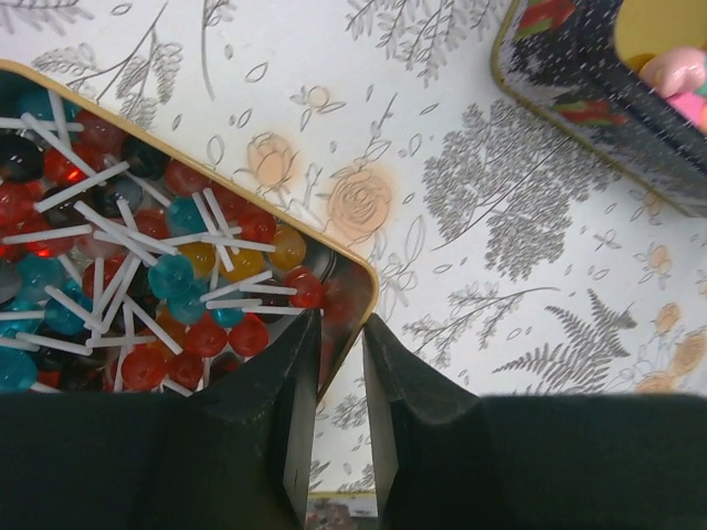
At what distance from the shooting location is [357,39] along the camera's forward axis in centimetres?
16.0

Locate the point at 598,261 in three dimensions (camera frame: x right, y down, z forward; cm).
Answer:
(13.4, -0.4, 22.8)

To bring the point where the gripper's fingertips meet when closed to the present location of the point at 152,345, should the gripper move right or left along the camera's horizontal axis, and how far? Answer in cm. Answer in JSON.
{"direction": "left", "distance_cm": 6.3}

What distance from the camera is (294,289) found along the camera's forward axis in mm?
154

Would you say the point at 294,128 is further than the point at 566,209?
No

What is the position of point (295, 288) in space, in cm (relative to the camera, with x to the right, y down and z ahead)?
(-1.7, 0.7, 15.4)

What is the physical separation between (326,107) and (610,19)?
0.094m

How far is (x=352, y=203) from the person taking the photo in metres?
0.176

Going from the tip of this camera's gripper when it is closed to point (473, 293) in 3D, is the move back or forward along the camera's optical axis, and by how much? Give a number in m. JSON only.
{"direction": "forward", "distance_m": 0.058}

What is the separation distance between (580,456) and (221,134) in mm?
150

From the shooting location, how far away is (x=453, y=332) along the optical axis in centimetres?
20.9

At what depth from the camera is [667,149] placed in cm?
16.7

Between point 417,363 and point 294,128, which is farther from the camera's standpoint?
point 294,128

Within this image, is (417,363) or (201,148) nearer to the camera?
(417,363)

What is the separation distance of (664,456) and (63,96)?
0.151 meters

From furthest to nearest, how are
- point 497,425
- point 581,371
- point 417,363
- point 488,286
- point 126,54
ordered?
point 581,371 → point 488,286 → point 126,54 → point 417,363 → point 497,425

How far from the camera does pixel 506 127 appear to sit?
18.9 centimetres

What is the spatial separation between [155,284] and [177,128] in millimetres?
55

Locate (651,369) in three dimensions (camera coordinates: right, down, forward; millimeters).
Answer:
(191, 62, 266)

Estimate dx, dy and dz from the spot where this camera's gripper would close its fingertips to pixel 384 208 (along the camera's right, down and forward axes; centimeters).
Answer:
(1.8, -4.3, 3.2)

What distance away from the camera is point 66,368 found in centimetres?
13.8

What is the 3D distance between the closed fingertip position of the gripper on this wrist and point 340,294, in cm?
1.0

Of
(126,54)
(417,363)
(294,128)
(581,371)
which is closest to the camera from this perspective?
(417,363)

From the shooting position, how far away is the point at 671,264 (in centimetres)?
24.7

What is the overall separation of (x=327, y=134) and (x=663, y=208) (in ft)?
0.632

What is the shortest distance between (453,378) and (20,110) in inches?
7.99

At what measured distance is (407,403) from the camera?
0.073 m
